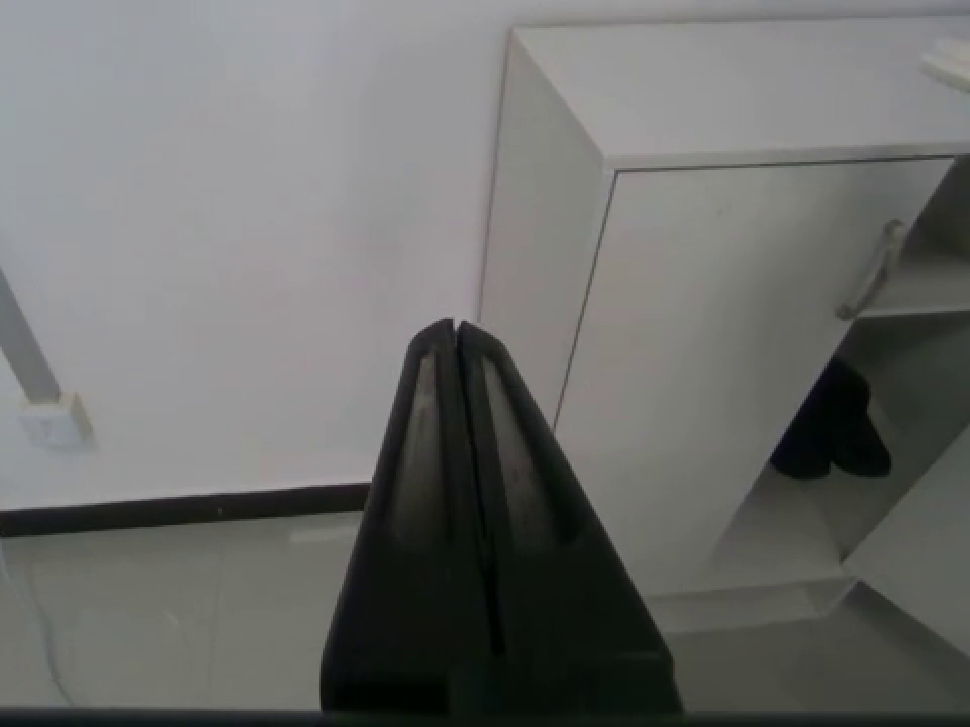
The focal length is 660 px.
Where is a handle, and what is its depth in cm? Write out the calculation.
Location: (851, 309)
Endpoints: (848, 319), (903, 225)
Span in the image = sqrt((903 - 848)^2 + (319 - 225)^2) = 109 px
Real span: about 7.8 cm
Distance from the camera = focal length * real span / span in the image = 660 * 7.8 / 109 = 47.2 cm
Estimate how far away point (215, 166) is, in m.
0.66
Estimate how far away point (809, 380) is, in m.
0.57
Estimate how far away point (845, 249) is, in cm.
46.9
